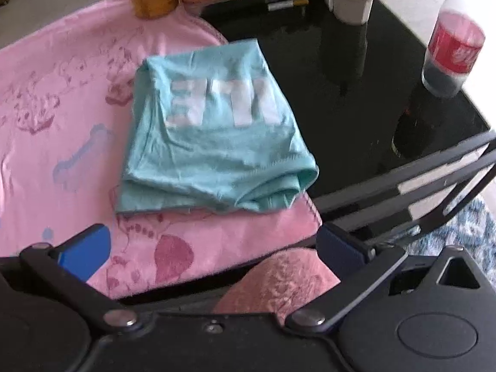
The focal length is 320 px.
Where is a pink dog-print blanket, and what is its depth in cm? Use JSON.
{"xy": [29, 129], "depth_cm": 48.6}
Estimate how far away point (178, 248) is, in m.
0.338
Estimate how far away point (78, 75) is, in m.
0.539
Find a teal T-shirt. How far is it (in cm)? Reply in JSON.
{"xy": [213, 129], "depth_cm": 39.8}
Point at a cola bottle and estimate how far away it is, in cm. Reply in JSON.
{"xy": [456, 43], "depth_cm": 24.6}
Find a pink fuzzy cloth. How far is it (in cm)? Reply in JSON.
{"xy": [278, 283], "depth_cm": 24.9}
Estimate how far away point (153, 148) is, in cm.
39.9
